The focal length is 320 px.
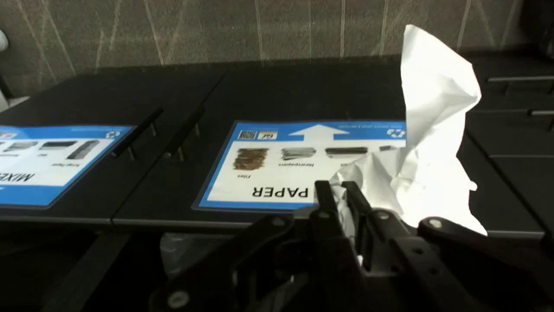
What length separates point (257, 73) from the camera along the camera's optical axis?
0.806 m

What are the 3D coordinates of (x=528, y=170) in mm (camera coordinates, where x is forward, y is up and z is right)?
(388, -15, 305)

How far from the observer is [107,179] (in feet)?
1.426

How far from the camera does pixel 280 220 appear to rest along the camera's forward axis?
12.1 cm

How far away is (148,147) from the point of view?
50.2 cm

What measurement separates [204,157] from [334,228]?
378mm

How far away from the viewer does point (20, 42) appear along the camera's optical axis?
968mm

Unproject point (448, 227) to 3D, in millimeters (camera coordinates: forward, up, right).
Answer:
(116, -25, 62)

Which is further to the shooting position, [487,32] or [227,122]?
[487,32]

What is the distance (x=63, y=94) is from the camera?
767 mm

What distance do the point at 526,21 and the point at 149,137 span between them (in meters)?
0.925

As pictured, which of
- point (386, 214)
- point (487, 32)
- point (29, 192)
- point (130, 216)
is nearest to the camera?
point (386, 214)

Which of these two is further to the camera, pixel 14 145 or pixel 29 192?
pixel 14 145

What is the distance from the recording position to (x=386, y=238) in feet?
0.351

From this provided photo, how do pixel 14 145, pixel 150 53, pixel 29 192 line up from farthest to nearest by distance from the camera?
pixel 150 53, pixel 14 145, pixel 29 192

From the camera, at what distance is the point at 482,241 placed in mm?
107

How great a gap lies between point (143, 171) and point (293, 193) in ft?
0.717

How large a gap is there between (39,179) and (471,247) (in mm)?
522

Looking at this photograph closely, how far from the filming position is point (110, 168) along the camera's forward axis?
0.457m

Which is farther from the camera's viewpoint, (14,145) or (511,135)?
(14,145)

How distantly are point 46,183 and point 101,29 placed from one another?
2.178ft

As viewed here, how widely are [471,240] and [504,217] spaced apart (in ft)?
0.910

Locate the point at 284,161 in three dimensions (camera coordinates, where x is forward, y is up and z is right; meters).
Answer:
(0.442, -0.005, 0.008)
